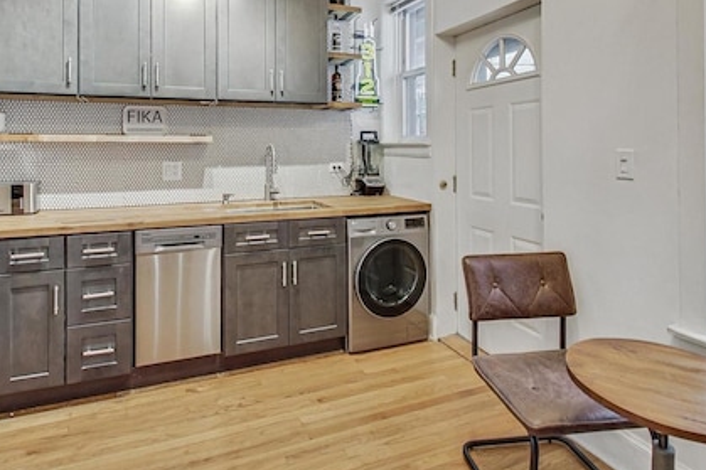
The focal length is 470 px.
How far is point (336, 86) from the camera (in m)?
3.520
